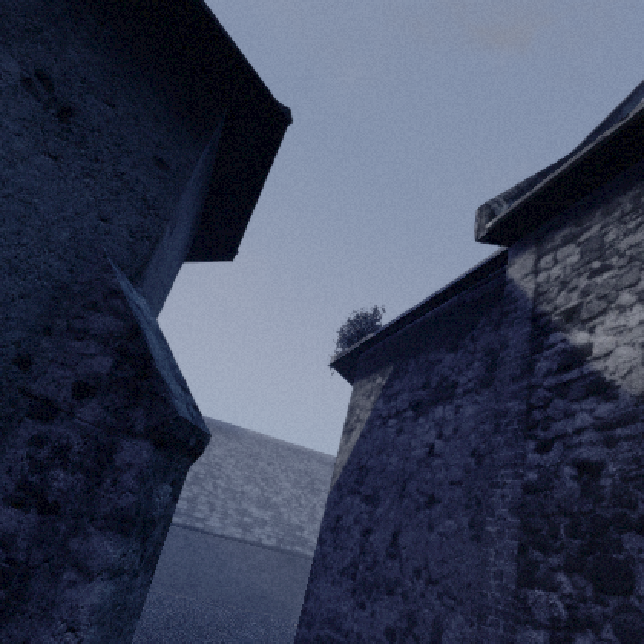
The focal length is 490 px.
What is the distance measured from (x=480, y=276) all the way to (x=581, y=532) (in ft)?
13.1

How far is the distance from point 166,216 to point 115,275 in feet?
2.98

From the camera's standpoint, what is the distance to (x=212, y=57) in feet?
14.9

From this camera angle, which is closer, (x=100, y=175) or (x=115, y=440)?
(x=115, y=440)

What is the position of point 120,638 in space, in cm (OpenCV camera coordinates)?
(-122, 191, 333)

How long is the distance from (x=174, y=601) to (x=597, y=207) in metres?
22.7

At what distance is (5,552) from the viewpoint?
317 centimetres

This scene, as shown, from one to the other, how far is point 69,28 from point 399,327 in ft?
21.9

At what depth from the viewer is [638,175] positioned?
12.5 ft

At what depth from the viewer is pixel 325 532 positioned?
31.0 ft

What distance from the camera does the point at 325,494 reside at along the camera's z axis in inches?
1292

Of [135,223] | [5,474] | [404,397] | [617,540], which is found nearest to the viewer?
[617,540]

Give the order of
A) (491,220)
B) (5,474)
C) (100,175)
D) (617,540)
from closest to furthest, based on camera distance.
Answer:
(617,540)
(5,474)
(100,175)
(491,220)

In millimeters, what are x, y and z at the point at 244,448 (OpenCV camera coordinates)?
(-4930, 8015, 33480)

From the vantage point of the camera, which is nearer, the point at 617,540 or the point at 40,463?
the point at 617,540

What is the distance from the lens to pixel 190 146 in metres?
4.74

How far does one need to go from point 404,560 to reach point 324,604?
256cm

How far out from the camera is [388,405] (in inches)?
343

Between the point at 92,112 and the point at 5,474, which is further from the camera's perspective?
the point at 92,112

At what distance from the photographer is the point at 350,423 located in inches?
402

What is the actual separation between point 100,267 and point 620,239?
4147 millimetres

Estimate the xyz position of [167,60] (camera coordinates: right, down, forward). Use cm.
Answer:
(-145, -248, 449)

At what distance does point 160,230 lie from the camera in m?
4.47
